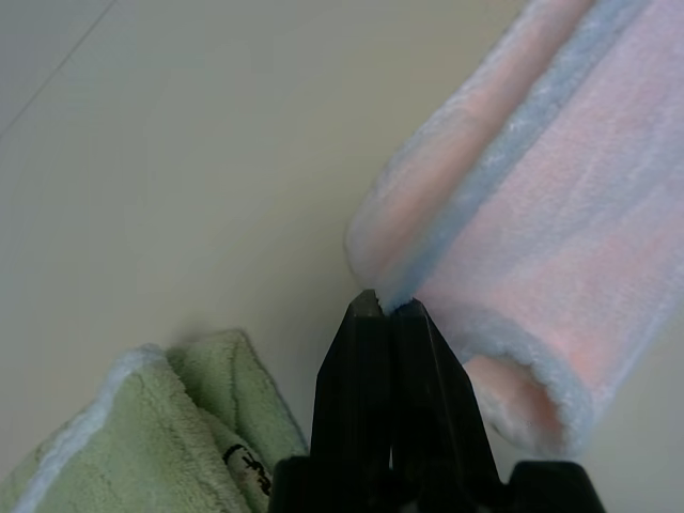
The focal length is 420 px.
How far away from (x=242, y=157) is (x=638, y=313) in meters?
0.19

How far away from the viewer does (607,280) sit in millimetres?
143

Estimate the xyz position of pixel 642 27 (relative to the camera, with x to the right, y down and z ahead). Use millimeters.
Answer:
(108, -84, 150)

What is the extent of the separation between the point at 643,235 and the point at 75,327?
0.876 feet

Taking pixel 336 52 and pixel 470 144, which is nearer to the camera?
pixel 470 144

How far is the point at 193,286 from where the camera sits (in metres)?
0.21

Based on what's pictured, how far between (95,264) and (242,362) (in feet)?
0.37

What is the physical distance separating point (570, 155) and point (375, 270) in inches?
3.23

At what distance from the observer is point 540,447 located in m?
0.14

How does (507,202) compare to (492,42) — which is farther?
(492,42)

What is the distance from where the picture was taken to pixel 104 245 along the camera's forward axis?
23.8 centimetres

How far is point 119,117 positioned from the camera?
26.0cm

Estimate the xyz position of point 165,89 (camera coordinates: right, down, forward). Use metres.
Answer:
(-0.107, -0.104, 0.255)

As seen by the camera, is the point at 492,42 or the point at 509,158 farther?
the point at 492,42

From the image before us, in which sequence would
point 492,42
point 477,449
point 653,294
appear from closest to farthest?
point 477,449, point 653,294, point 492,42

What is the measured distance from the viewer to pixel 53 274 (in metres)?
0.24

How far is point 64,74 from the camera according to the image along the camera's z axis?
0.28m

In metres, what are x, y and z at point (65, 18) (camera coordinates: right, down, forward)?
(-0.197, -0.173, 0.300)

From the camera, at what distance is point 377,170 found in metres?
0.20

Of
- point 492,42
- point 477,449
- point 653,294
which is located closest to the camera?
point 477,449

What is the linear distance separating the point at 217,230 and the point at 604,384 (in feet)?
0.59

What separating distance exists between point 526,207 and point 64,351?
0.784ft

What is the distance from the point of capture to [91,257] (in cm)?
23.8
